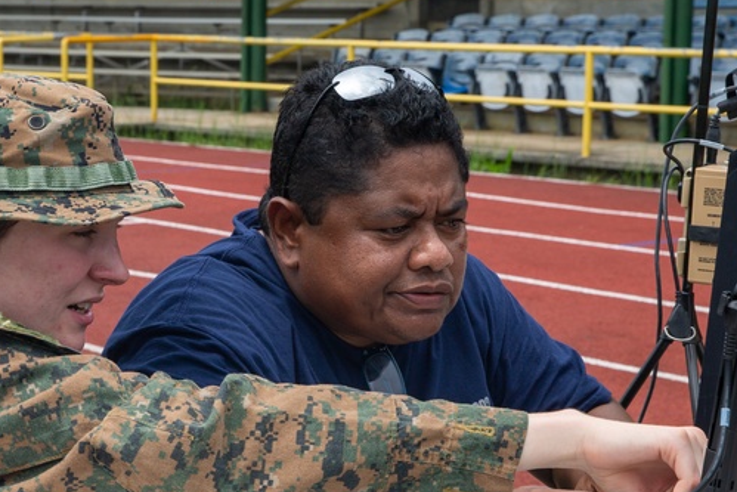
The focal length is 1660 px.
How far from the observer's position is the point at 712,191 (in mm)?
2595

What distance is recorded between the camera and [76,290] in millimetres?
2112

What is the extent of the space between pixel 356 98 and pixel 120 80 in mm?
18838

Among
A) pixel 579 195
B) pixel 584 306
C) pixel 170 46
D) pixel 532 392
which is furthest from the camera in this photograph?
pixel 170 46

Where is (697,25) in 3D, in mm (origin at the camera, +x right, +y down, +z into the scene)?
(3313, -2216, 16997)

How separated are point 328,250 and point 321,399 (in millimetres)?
501

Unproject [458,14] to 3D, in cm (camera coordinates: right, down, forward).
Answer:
(122, -315, 2274)

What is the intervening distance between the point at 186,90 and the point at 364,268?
715 inches

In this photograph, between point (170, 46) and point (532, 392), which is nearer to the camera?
point (532, 392)

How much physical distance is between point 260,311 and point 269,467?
52 centimetres

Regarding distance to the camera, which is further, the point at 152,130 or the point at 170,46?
the point at 170,46

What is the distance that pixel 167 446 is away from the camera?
6.32 feet

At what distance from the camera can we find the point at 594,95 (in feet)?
51.3

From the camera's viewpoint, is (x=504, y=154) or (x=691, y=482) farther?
(x=504, y=154)

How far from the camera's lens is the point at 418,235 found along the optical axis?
96.3 inches

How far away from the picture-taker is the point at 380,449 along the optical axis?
6.44 ft

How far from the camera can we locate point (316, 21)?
2173 cm

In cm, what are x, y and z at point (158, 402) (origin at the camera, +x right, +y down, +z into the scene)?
(-25, 19, 196)

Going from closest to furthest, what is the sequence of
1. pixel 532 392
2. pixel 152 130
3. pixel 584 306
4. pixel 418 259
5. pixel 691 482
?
pixel 691 482 < pixel 418 259 < pixel 532 392 < pixel 584 306 < pixel 152 130

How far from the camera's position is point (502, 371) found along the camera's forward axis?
2.94m

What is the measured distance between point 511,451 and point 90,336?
566cm

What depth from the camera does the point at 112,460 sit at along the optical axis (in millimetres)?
1924

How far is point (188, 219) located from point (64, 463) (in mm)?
9133
